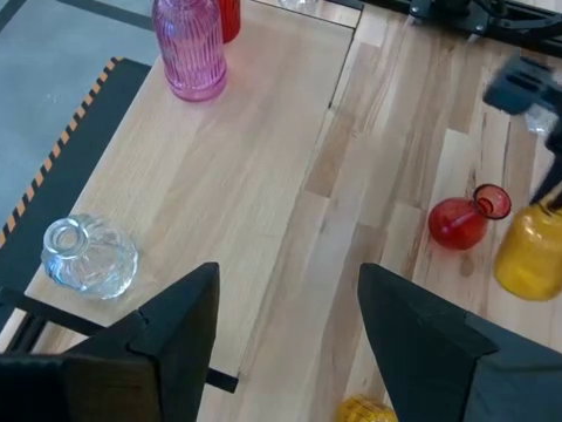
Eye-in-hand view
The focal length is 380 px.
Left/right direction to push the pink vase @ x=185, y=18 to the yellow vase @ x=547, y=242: right.
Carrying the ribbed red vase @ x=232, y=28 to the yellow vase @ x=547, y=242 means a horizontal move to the right in the frame.
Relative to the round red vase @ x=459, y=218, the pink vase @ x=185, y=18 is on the left in the image.
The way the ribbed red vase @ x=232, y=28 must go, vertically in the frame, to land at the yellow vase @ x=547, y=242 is down.
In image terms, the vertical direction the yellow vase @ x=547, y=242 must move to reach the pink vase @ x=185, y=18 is up.
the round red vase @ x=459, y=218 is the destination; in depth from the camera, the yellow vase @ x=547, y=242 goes farther
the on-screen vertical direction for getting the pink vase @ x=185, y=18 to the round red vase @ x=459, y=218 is down
